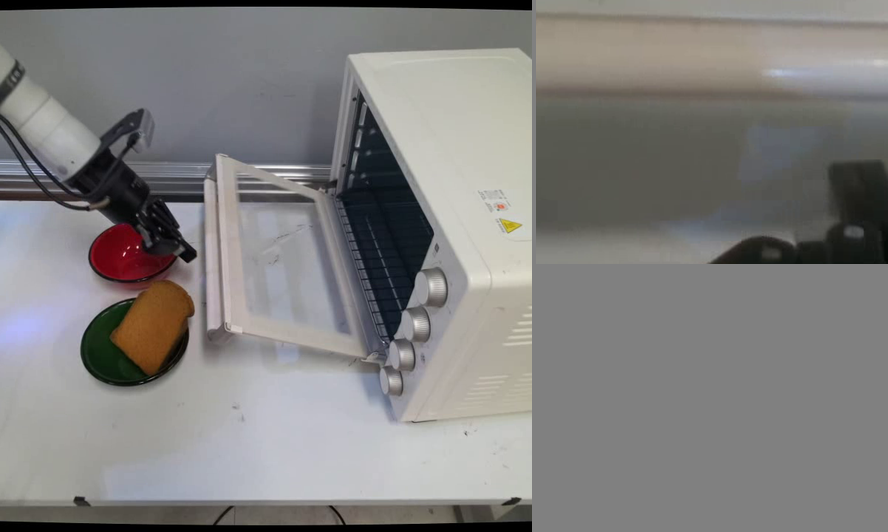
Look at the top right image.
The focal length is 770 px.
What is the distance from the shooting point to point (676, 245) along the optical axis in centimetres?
29.2

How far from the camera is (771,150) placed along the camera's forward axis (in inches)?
12.03

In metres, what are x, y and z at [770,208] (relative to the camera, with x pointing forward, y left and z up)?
(0.299, -0.022, -0.029)

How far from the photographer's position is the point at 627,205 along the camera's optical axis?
294mm

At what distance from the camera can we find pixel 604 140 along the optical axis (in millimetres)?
299

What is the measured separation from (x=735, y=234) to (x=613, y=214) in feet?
0.153

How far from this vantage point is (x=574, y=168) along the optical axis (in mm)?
295

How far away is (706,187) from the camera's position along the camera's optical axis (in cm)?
29.9

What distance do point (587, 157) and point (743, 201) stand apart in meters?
0.062

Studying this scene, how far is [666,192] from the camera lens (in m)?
0.297

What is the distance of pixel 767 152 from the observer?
30.5 centimetres

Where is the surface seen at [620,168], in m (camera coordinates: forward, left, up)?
(0.297, 0.035, -0.014)

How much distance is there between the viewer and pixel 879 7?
0.329 m

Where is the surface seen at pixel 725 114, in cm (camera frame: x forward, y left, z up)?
(30.8, -0.5, 0.7)

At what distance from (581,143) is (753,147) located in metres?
0.067
